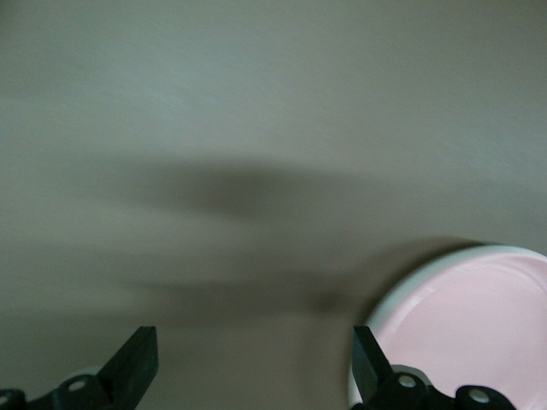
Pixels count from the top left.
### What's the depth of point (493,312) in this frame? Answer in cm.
26.1 cm.

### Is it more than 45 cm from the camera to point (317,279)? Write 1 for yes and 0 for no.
0

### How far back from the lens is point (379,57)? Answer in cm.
21.3 cm.

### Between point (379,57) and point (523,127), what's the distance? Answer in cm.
12.2 cm.

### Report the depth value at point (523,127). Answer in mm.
239 mm.

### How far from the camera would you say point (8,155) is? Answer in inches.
7.5 in.

